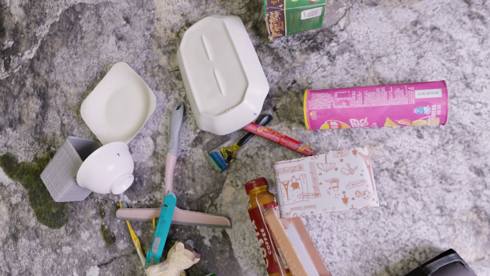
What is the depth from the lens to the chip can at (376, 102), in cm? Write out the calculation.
Edge pixels: (302, 107), (448, 101)
True size across the view ≈ 23.6 cm
Size in the image = √((448 − 302)² + (107 − 101)²) = 146 px
Focal length ≈ 350 px
Distance = focal length × true size / size in the image = 350 × 23.6 / 146 = 56.6 cm
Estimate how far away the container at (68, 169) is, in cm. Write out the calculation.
Edge pixels: (70, 136), (70, 201)
True size across the view ≈ 13.9 cm
Size in the image = 201 − 136 = 65 px
Distance = focal length × true size / size in the image = 350 × 13.9 / 65 = 74.8 cm
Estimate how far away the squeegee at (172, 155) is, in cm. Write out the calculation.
Edge pixels: (181, 101), (181, 225)
True size across the view ≈ 24.3 cm
Size in the image = 225 − 101 = 124 px
Distance = focal length × true size / size in the image = 350 × 24.3 / 124 = 68.6 cm
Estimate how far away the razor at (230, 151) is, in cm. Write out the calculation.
Edge pixels: (212, 162), (272, 117)
True size across the view ≈ 14.2 cm
Size in the image = √((272 − 212)² + (162 − 117)²) = 75 px
Distance = focal length × true size / size in the image = 350 × 14.2 / 75 = 66.3 cm
